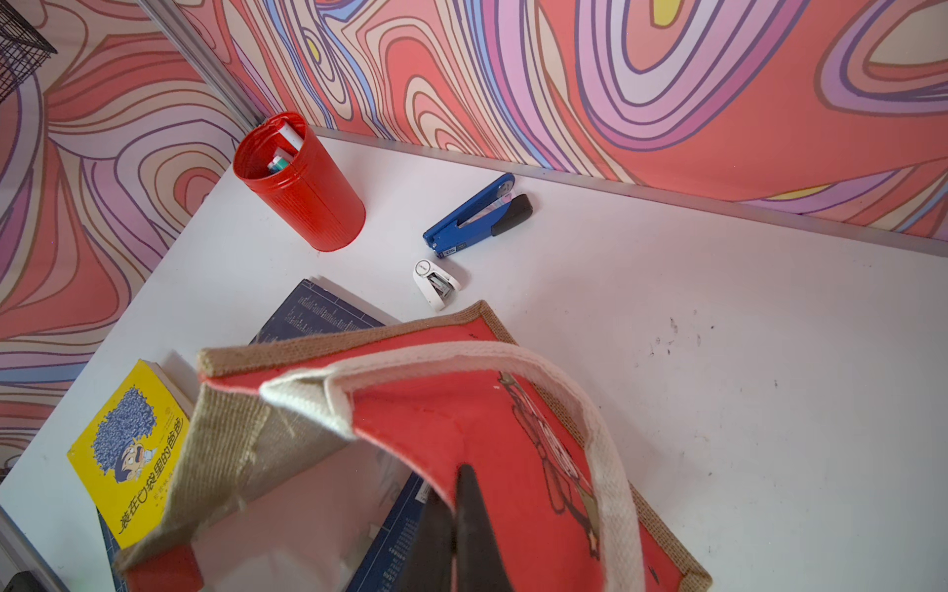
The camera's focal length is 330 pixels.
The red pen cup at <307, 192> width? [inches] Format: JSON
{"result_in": 3.9}
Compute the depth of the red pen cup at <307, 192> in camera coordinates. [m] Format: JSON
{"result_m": 0.430}
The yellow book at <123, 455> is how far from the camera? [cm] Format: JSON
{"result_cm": 42.8}
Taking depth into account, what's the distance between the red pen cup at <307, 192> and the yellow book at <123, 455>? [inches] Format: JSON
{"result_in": 15.6}
